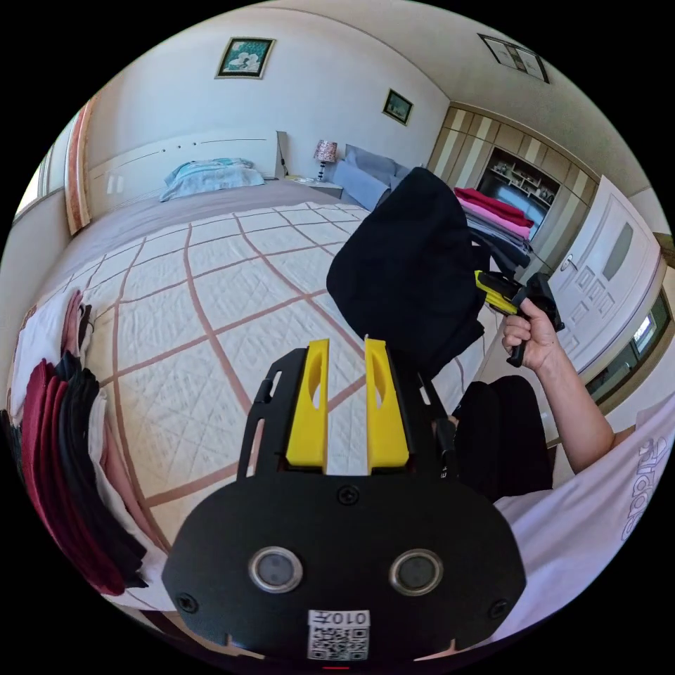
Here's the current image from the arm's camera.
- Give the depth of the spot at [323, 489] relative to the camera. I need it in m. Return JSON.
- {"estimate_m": 0.048}
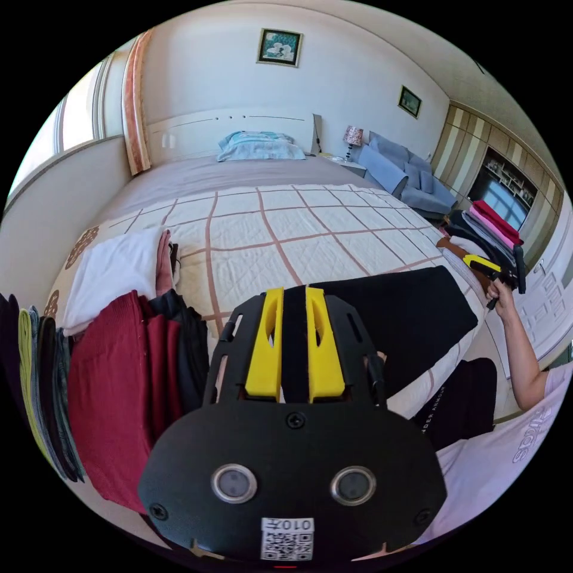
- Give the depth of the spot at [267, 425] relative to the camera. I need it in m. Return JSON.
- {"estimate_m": 0.045}
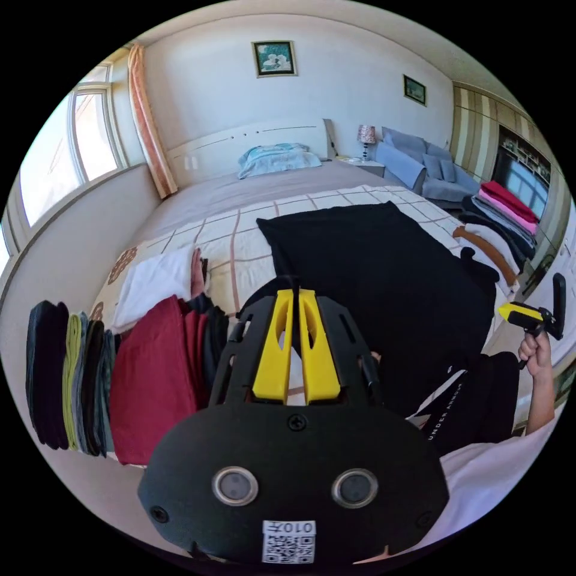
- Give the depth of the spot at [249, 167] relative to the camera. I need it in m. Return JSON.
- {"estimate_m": 1.348}
